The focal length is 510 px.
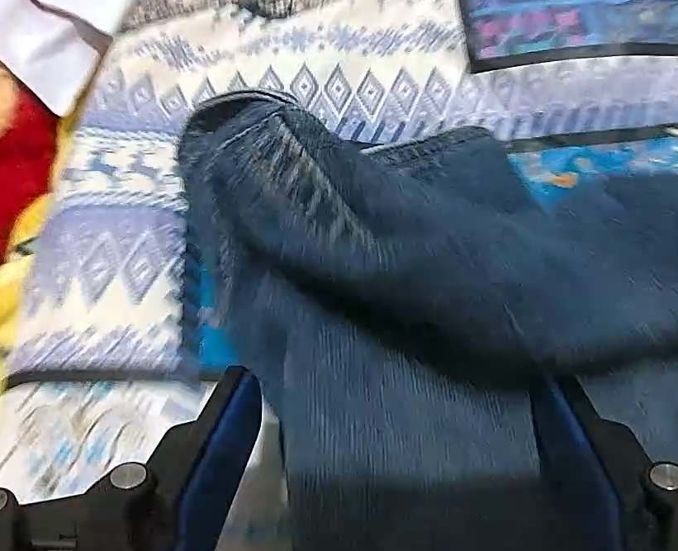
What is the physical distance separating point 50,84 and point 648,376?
374 millimetres

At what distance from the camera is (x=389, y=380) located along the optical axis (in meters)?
0.124

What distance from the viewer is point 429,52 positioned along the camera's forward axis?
249mm

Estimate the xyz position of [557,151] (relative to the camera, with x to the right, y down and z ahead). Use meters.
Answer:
(0.108, -0.061, 0.229)

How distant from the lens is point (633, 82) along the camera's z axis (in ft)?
0.710

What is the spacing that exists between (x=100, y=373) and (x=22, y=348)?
0.039m

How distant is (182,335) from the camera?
168mm

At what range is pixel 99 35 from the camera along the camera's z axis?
31.5 cm

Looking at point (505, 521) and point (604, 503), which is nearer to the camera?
point (604, 503)

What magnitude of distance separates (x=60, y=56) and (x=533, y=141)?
32.6cm

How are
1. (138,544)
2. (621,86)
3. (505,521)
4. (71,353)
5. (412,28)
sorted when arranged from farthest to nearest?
1. (412,28)
2. (621,86)
3. (71,353)
4. (505,521)
5. (138,544)

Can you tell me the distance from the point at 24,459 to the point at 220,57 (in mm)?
216

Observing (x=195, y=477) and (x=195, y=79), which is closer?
(x=195, y=477)

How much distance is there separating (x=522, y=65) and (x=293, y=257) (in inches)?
6.77

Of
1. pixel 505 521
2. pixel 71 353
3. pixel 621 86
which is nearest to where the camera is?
pixel 505 521

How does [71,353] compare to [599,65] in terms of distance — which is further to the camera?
[599,65]

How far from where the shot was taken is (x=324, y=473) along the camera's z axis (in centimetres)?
12.2

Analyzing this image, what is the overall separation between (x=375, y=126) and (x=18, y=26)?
29.1 centimetres

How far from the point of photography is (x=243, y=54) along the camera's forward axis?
0.827ft

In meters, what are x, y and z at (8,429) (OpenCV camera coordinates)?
(-0.119, 0.055, 0.147)

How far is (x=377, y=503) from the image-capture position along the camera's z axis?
0.372ft

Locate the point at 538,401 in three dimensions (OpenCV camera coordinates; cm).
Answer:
(4.2, 2.8, 10.1)

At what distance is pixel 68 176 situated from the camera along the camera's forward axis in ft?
0.652
